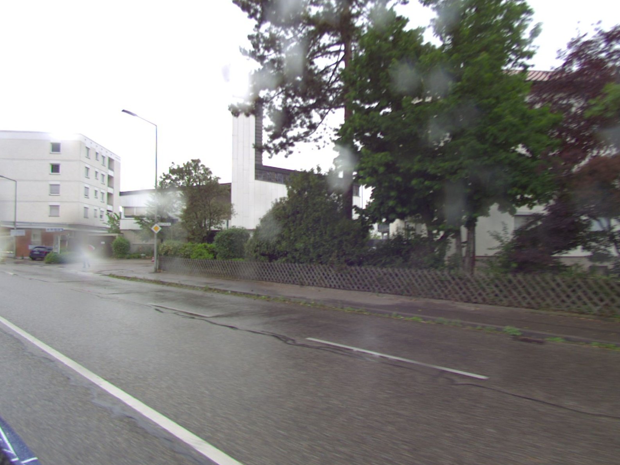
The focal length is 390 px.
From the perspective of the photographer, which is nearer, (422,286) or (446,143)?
(446,143)

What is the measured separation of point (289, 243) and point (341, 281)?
2709mm

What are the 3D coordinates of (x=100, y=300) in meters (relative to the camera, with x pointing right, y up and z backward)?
(-5.90, -1.86, -10.98)

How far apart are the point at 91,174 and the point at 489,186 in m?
58.8

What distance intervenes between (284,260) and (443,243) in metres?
6.24

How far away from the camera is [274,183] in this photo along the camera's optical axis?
141 ft

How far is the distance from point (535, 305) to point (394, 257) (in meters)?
4.49

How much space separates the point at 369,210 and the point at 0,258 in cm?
4214

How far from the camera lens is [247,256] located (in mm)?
20477

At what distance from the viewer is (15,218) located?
5181cm

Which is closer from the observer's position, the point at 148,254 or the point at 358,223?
the point at 358,223

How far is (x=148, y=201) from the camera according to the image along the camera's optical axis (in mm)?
42075

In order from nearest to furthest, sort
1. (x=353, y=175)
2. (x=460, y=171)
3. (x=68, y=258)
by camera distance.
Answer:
1. (x=460, y=171)
2. (x=353, y=175)
3. (x=68, y=258)

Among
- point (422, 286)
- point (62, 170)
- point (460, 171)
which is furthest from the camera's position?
point (62, 170)

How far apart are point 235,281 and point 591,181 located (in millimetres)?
12779

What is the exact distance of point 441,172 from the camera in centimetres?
1018

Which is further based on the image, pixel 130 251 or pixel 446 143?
pixel 130 251

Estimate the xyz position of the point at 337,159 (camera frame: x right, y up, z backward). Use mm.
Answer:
(857, 2198, -12128)

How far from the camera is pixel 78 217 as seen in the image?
173 feet

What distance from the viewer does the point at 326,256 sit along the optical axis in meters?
13.3

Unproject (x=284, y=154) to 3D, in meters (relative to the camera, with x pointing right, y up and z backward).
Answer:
(-1.02, 3.04, -15.55)

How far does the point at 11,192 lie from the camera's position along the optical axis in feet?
170

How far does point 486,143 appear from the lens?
9.42 m
